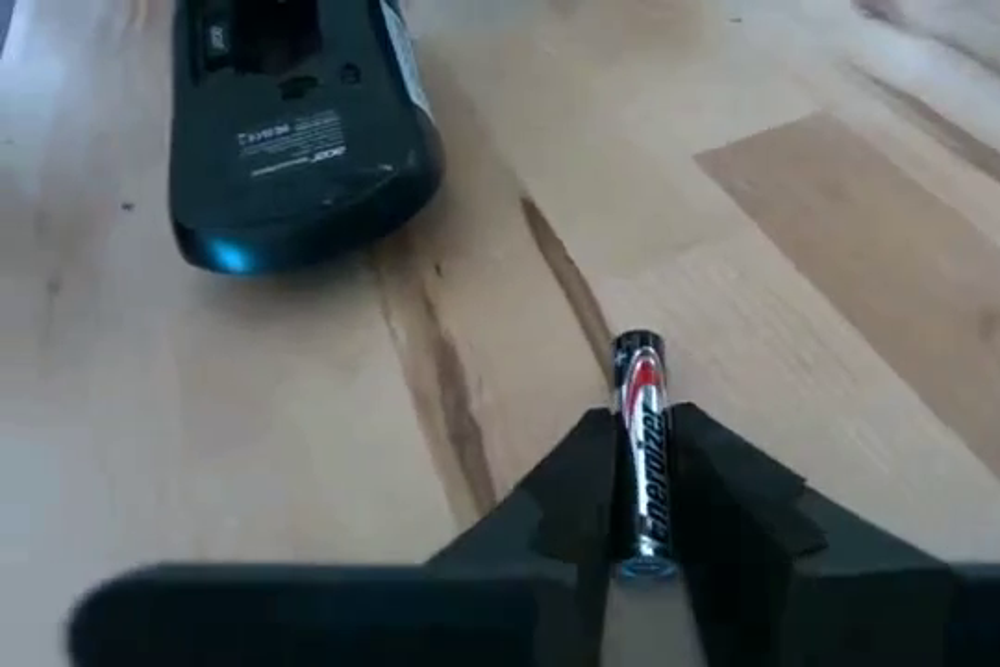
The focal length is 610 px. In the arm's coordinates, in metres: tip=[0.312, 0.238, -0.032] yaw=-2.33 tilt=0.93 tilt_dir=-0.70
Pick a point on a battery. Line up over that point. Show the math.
Battery: at (643, 545)
Where the gripper would land: (649, 438)
Gap right in the picture ≈ -0.003 m
Gap up in the picture ≈ -0.022 m
Picture right, in the arm's axes = (cos(yaw), sin(yaw)) = (cos(-2.33), sin(-2.33)) = (-0.688, -0.725)
Picture up, in the arm's axes = (-sin(yaw), cos(yaw)) = (0.725, -0.688)
Move = gap right * picture right + gap up * picture up = -0.003 * (-0.688, -0.725) + (-0.022) * (0.725, -0.688) = (-0.014, 0.017) m
Target = tip + move = (0.312, 0.238) + (-0.014, 0.017) = (0.298, 0.255) m
Length of the move = sqrt((-0.014)^2 + 0.017^2) = 0.022 m
Lined up already (within 0.02 m)? 0.022 >= 0.02, so no
